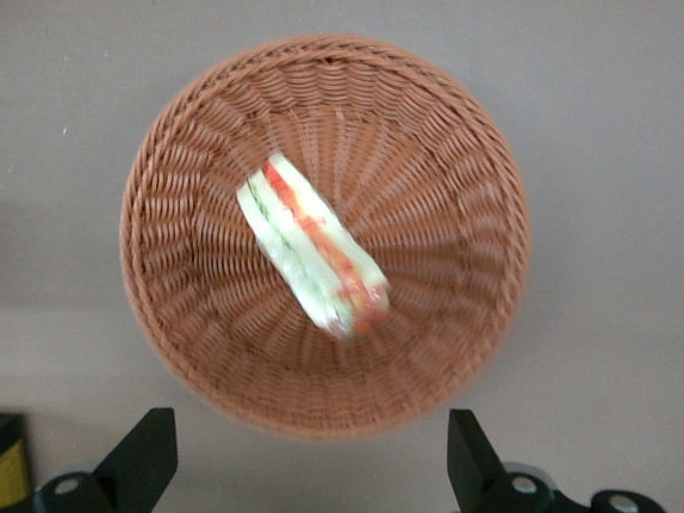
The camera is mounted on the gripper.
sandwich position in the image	column 313, row 242
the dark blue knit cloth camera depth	Can't see any dark blue knit cloth.
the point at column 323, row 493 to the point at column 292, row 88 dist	0.358 meters.
